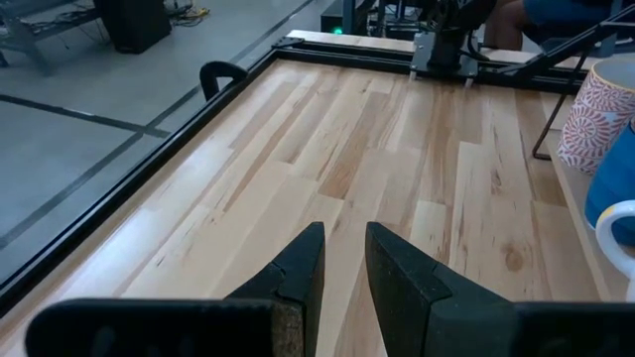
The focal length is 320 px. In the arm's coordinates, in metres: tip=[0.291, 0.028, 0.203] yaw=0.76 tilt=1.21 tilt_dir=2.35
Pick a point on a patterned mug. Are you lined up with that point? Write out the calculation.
Patterned mug: at (602, 109)
Spot straight below the gripper: below the image
Gap right in the image ~ 0.272 m
Gap up in the image ~ 0.222 m
Image right, in the arm's axes = (cos(yaw), sin(yaw)) = (cos(0.76), sin(0.76)) = (0.725, 0.689)
Image up, in the arm's axes = (-sin(yaw), cos(yaw)) = (-0.689, 0.725)
Move = gap right * image right + gap up * image up = 0.272 * (0.725, 0.689) + 0.222 * (-0.689, 0.725) = (0.044, 0.348) m
New position = tip + move = (0.291, 0.028) + (0.044, 0.348) = (0.335, 0.376) m
Distance to move = sqrt(0.044**2 + 0.348**2) = 0.351 m
Lined up (within 0.02 m)? 0.351 >= 0.02, so no
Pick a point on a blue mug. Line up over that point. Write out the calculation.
Blue mug: at (611, 189)
Spot straight below the gripper: below the image
Gap right in the image ~ 0.250 m
Gap up in the image ~ 0.146 m
Image right, in the arm's axes = (cos(yaw), sin(yaw)) = (cos(0.76), sin(0.76)) = (0.725, 0.689)
Image up, in the arm's axes = (-sin(yaw), cos(yaw)) = (-0.689, 0.725)
Move = gap right * image right + gap up * image up = 0.250 * (0.725, 0.689) + 0.146 * (-0.689, 0.725) = (0.081, 0.278) m
New position = tip + move = (0.291, 0.028) + (0.081, 0.278) = (0.372, 0.306) m
Distance to move = sqrt(0.081**2 + 0.278**2) = 0.290 m
Lined up before moving (within 0.02 m)? 0.290 >= 0.02, so no
